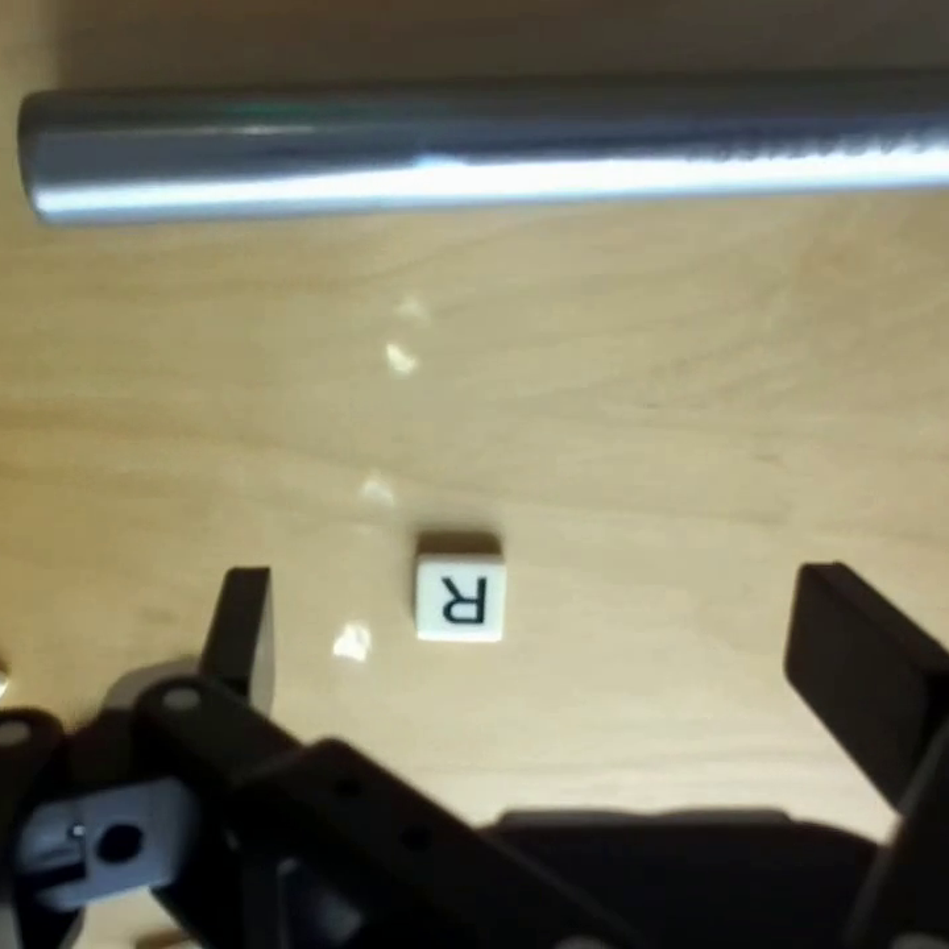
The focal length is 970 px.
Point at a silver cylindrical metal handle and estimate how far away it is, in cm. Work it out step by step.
Location: (135, 156)
Edges: (524, 85), (527, 200)
Size in the image = sqrt((527 - 524)**2 + (200 - 85)**2) = 115 px
Physical size ~ 1.8 cm
Depth = focal length * physical size / size in the image = 970 * 1.8 / 115 = 15.2 cm
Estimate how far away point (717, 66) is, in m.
0.164
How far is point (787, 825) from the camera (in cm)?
9.6
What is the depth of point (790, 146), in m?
0.149
